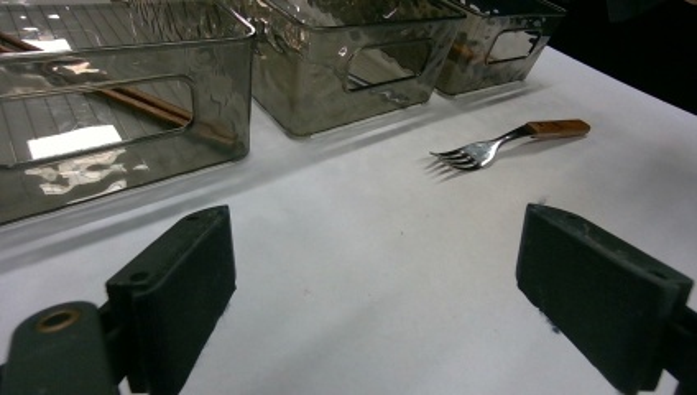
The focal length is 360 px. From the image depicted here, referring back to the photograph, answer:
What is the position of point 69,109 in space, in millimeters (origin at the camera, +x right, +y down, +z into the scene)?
(-172, -55, 219)

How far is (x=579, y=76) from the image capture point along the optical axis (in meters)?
0.467

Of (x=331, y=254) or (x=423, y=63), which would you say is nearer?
(x=331, y=254)

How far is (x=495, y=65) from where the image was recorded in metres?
0.347

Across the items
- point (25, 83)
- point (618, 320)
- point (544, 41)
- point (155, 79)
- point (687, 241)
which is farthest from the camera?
point (544, 41)

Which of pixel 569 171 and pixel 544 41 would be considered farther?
pixel 544 41

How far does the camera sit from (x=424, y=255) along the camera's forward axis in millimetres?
196

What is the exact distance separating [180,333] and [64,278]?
0.115 m

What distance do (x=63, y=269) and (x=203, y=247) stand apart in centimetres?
12.0

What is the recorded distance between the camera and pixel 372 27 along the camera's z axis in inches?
8.47

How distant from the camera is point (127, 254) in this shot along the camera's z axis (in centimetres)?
16.0

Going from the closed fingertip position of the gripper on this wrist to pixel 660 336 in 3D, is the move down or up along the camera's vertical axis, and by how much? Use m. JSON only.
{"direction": "down", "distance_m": 0.017}

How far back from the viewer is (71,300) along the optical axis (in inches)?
5.55

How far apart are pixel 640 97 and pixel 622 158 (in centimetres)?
20.4

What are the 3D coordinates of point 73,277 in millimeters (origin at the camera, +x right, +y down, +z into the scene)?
(-115, 33, 148)

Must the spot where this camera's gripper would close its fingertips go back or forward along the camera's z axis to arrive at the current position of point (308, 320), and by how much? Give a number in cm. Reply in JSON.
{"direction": "forward", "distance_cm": 4.3}

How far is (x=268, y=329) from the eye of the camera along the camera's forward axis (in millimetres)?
150

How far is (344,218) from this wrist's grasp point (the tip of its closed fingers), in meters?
0.091

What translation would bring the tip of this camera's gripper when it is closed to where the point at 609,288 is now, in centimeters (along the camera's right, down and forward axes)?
(4.1, 1.0, -4.5)

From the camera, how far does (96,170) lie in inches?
6.48

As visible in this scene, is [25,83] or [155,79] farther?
[155,79]

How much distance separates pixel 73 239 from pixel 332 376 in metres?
0.131

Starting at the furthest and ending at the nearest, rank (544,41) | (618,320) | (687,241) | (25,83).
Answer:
(544,41) > (687,241) > (25,83) > (618,320)

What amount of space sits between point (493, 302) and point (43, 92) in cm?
21.6

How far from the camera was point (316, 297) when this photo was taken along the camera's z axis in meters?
0.165

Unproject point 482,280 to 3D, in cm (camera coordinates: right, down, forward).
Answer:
(7.2, 4.5, 19.2)
